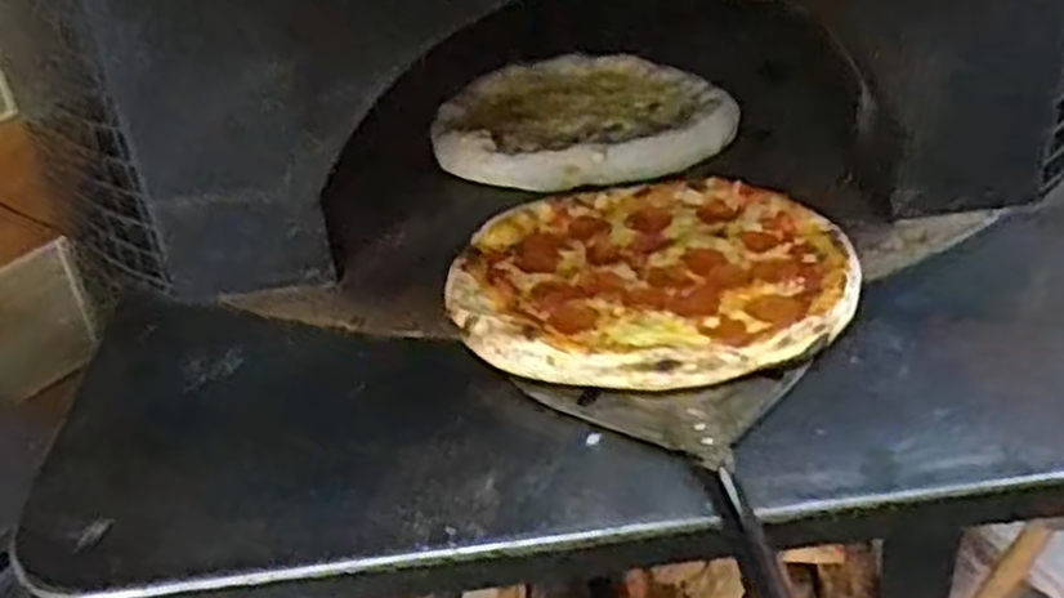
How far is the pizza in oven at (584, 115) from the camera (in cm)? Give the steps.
Edges: (431, 142), (737, 103)
Actual size ≈ 30.9 cm
Apparent size = √((737 − 431)² + (142 − 103)²) = 308 px
Focal length ≈ 1020 px
Depth = focal length × actual size / apparent size = 1020 × 30.9 / 308 = 102.3 cm
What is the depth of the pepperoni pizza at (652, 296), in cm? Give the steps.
Edges: (445, 312), (859, 259)
Actual size ≈ 31.2 cm
Apparent size = √((859 − 445)² + (312 − 259)²) = 417 px
Depth = focal length × actual size / apparent size = 1020 × 31.2 / 417 = 76.3 cm
